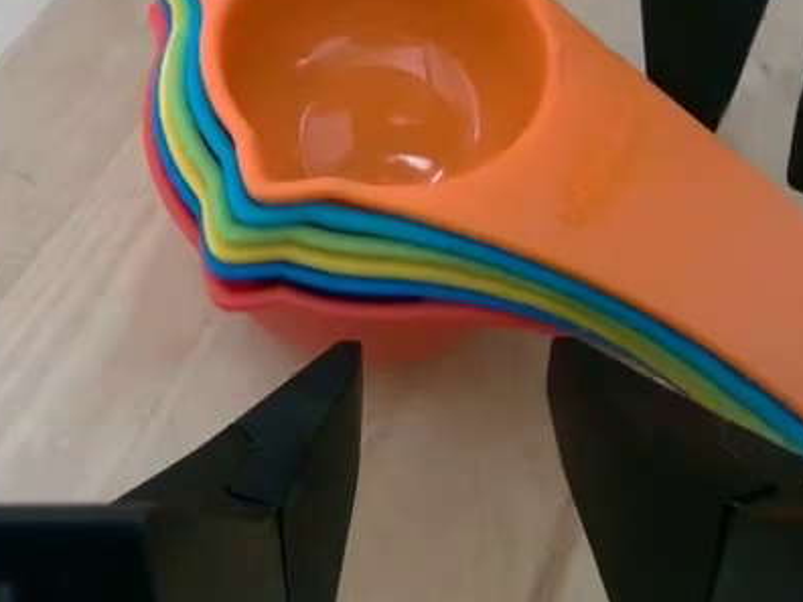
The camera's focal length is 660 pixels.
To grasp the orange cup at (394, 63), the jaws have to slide left.
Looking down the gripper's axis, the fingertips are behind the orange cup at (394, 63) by 1.3 in.
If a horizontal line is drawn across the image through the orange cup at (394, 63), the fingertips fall below it.
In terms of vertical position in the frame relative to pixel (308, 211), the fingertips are further down.
